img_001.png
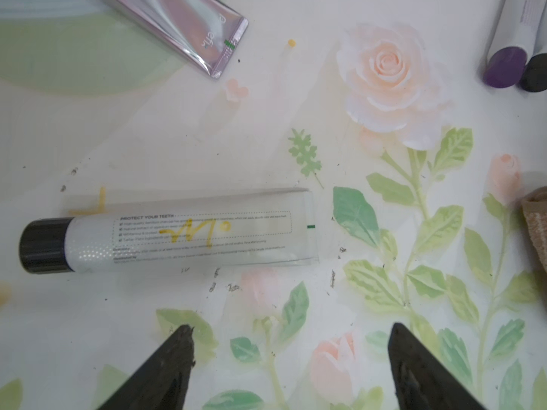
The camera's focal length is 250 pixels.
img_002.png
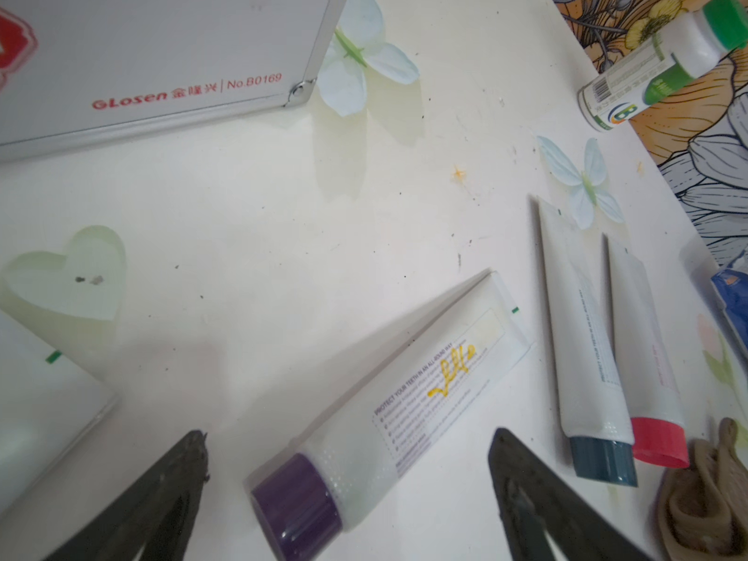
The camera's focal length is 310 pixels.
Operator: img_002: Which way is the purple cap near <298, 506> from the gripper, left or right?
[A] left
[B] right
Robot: A
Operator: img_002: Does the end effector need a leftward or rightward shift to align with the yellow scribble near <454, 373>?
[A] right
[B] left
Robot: A
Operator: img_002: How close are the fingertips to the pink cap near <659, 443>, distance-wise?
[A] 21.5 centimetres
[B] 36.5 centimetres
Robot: A
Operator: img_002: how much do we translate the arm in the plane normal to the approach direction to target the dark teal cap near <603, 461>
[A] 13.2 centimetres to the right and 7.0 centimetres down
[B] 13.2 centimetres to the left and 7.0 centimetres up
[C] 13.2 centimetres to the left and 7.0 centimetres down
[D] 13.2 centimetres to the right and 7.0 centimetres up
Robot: A
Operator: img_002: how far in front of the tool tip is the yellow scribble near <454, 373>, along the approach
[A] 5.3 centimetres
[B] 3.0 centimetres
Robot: A
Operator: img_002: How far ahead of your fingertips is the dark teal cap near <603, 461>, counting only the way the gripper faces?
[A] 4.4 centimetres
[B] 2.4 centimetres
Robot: A
